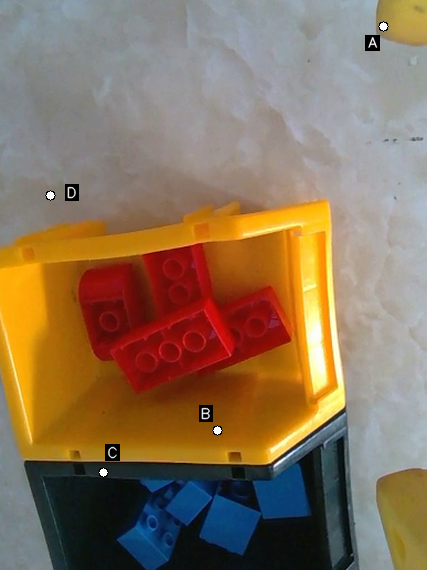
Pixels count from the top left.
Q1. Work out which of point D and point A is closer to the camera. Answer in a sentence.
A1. I'd say point A.

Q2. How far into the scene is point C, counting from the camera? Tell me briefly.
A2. Roughly 243 millimeters.

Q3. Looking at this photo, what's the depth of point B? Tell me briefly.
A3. Looks like 232 millimeters.

